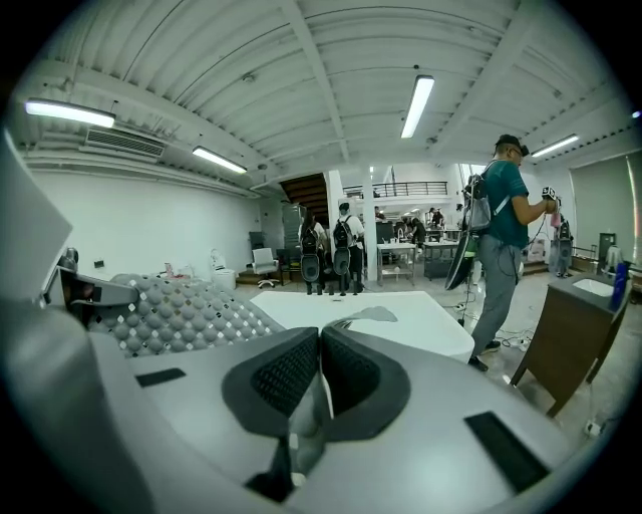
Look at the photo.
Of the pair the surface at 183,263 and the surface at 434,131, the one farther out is the surface at 183,263.
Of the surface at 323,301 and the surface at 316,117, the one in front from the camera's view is the surface at 323,301.
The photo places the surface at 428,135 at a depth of 202 centimetres.
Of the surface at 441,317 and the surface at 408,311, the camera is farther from the surface at 408,311.
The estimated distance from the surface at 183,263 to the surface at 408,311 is 373 centimetres.
